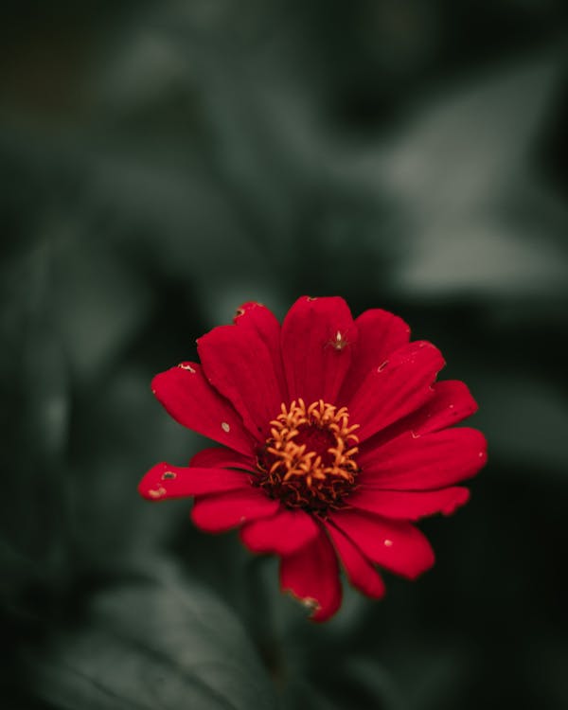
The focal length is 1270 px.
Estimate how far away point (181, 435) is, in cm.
26.7
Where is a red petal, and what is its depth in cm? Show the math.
Location: (247, 365)
Opposite edges: (239, 309), (261, 440)
Size in the image = sqrt((261 - 239)**2 + (440 - 309)**2) = 133 px
Real size ~ 2.2 cm
Distance = focal length * real size / size in the image = 1270 * 2.2 / 133 = 21.0 cm
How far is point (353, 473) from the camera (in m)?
0.213
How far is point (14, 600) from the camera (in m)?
0.217
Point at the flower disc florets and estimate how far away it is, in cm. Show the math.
Location: (310, 456)
Opposite edges: (301, 507), (320, 399)
Size in the image = sqrt((320 - 301)**2 + (507 - 399)**2) = 110 px
Real size ~ 1.8 cm
Distance = focal length * real size / size in the image = 1270 * 1.8 / 110 = 20.8 cm
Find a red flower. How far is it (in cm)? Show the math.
Location: (321, 442)
Opposite edges: (173, 368), (452, 510)
Size in the image = sqrt((452 - 173)**2 + (510 - 368)**2) = 313 px
Real size ~ 5.1 cm
Distance = focal length * real size / size in the image = 1270 * 5.1 / 313 = 20.7 cm
